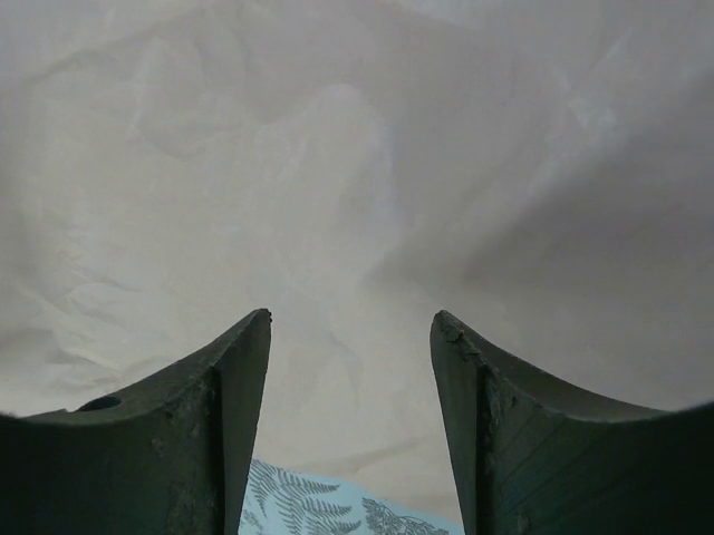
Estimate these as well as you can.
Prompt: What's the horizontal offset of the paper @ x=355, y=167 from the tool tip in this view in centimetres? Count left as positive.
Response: -0.3

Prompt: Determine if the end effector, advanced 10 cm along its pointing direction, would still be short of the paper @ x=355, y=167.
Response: no

